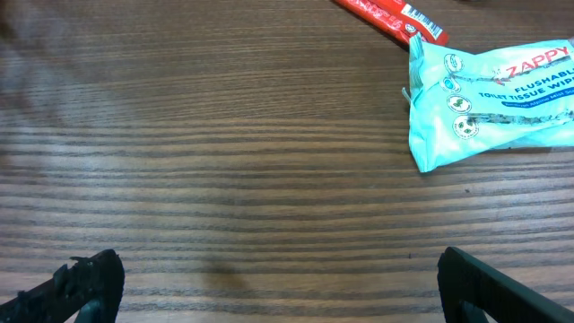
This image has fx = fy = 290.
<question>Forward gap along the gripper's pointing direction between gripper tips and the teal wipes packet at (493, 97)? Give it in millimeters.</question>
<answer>103 mm</answer>
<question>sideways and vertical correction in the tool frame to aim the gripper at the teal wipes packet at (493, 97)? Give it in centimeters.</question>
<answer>right by 12.5 cm, up by 3.1 cm</answer>
